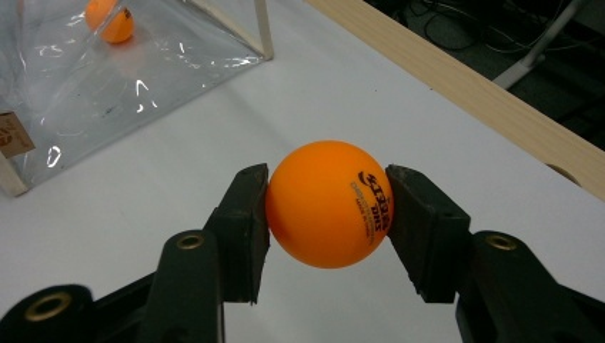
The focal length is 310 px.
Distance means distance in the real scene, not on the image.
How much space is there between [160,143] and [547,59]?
1.773 m

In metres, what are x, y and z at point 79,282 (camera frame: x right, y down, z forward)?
(-0.142, 0.071, 0.196)

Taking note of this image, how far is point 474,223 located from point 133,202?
0.260m

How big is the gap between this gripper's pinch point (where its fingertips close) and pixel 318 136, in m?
0.167

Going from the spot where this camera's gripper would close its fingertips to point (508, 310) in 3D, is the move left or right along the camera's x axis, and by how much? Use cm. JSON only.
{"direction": "right", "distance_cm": 2.5}

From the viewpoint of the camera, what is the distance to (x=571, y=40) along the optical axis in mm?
1337

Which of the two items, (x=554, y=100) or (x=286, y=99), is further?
(x=554, y=100)

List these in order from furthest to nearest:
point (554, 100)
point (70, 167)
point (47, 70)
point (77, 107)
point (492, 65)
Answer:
point (492, 65), point (554, 100), point (47, 70), point (77, 107), point (70, 167)

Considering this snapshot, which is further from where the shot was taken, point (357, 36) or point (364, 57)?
point (357, 36)

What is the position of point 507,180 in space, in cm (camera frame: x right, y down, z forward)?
(17.5, 0.8, 26.3)

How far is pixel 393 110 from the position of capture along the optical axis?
0.981 ft

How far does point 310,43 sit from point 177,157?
0.196 m

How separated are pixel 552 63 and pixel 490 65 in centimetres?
30.4

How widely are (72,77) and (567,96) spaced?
1687 mm

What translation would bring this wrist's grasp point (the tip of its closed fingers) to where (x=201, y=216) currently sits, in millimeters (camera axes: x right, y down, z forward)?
(-82, 27, 114)

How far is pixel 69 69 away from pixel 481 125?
1.315 ft

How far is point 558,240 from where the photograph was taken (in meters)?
0.237

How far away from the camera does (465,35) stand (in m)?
1.492

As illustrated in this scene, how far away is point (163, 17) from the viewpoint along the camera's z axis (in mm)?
352

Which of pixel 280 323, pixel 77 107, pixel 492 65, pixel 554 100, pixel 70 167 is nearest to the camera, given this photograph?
pixel 280 323

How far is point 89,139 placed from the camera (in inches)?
10.06

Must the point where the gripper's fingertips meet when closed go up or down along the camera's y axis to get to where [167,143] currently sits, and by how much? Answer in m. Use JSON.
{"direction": "up", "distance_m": 0.029}

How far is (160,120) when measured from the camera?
0.272 metres

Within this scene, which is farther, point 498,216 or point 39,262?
point 498,216

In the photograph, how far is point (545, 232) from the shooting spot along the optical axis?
240 millimetres

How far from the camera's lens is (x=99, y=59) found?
307mm

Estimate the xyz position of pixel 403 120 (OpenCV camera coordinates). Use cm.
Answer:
(9.6, -4.7, 29.3)
